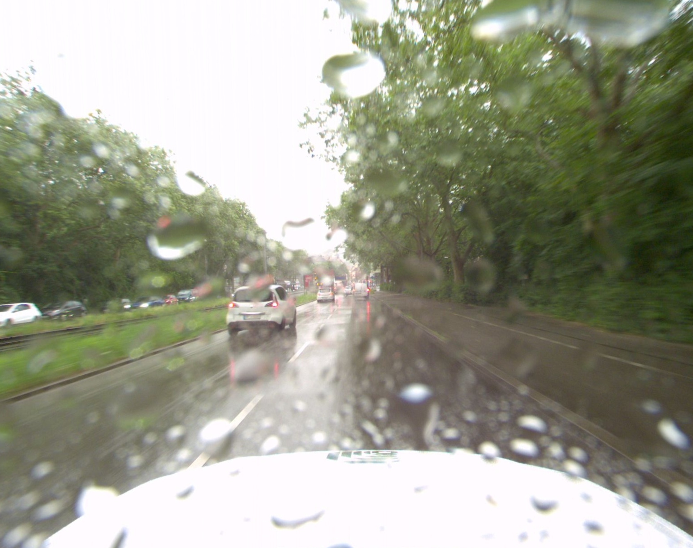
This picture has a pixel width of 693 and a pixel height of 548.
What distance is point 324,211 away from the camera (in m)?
52.7

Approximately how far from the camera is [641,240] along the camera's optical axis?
1005cm

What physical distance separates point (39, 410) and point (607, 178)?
44.5 ft

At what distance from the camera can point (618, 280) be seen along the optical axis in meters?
11.3

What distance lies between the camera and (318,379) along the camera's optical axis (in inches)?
291

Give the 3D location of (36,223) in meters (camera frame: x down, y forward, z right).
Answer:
(-4.33, 38.72, -26.94)

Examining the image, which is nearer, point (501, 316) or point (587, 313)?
point (587, 313)

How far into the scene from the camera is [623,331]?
403 inches

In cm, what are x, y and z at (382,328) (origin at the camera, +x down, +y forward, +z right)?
(983, 7839, 647)

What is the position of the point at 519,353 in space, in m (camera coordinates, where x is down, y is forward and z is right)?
(1.57, 8.61, 3.46)

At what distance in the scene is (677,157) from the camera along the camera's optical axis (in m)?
9.06

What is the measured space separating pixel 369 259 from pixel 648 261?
56.8m

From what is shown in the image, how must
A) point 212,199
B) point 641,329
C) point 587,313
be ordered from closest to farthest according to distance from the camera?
1. point 641,329
2. point 587,313
3. point 212,199

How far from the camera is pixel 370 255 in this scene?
66.6m

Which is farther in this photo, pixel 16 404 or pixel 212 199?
pixel 212 199

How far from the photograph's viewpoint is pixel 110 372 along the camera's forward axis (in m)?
8.69

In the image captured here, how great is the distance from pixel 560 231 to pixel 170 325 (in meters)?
12.5

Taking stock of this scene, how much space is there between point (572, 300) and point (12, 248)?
3790cm

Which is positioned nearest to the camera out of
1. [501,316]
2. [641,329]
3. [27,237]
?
[641,329]

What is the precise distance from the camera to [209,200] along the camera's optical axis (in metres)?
71.5

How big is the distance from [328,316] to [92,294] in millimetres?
25042

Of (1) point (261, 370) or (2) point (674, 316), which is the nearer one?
(2) point (674, 316)

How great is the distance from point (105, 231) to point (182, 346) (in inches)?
1250
